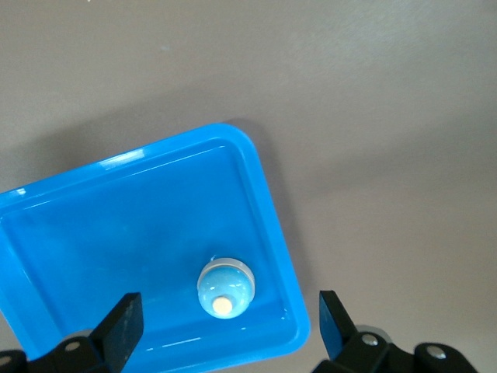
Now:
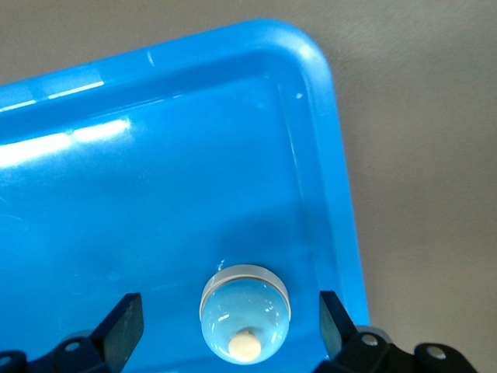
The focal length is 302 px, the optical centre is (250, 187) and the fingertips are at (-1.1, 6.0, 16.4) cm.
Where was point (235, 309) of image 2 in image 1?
[217, 284]
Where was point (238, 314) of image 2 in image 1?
[218, 286]
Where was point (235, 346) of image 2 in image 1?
[216, 305]
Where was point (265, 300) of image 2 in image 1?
[236, 279]
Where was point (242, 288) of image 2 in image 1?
[222, 272]
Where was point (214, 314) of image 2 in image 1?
[205, 287]
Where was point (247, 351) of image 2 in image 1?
[223, 308]
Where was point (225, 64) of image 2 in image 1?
[198, 146]
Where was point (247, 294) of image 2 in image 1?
[224, 275]
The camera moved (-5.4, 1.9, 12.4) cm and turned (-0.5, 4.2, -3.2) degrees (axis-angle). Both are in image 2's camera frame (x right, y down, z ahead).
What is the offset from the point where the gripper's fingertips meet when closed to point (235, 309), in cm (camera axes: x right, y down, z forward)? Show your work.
Match in image 1: (217, 284)
Lens distortion: small
Without the rotation = (217, 284) rotated by (0.5, -4.2, 3.2) degrees = (189, 280)
Parallax in x = 189 - 235 = -46 px
Pixels from centre = 189 - 250 = -61 px
Depth = (focal length × move right - pixels from centre × move ahead) / parallax = (302 × (-5.4) - (-61) × 12.4) / (-46) = (-1630.8 - (-756.4)) / (-46) = -874.4 / (-46) = 19.0 cm
Right of the camera = (x - centre x) × depth / focal length = (235 - 250) × 19.0 / 302 = -0.9 cm
Down from the camera = (y - centre y) × depth / focal length = (309 - 187) × 19.0 / 302 = 7.7 cm
Offset = (right, down, depth) - fingertips = (-0.9, 7.7, 19.0) - (-1.1, 6.0, 16.4) = (0.2, 1.7, 2.6) cm
Between the fingers? no
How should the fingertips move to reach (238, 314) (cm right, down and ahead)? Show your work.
Match in image 1: (218, 286)
Lens distortion: small
Without the rotation = (218, 286) rotated by (0.5, -4.2, 3.2) degrees = (190, 282)
Parallax in x = 190 - 238 = -48 px
Pixels from centre = 190 - 250 = -60 px
Depth = (focal length × move right - pixels from centre × move ahead) / parallax = (302 × (-5.4) - (-60) × 12.4) / (-48) = (-1630.8 - (-744)) / (-48) = -886.8 / (-48) = 18.5 cm
Right of the camera = (x - centre x) × depth / focal length = (238 - 250) × 18.5 / 302 = -0.7 cm
Down from the camera = (y - centre y) × depth / focal length = (314 - 187) × 18.5 / 302 = 7.8 cm
Offset = (right, down, depth) - fingertips = (-0.7, 7.8, 18.5) - (-1.1, 6.0, 16.4) = (0.4, 1.8, 2.1) cm
Between the fingers? no
